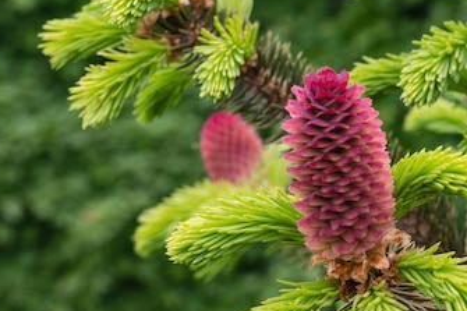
Euclidean distance the pink spruce cone at [338, 168] to the spot at [294, 301] (millimeters) = 35
the pink spruce cone at [338, 168] depth value (millimeters) = 331
the spot at [236, 145] depth (millimeters) = 505
depth of the spot at [294, 301] (millimeters) = 344
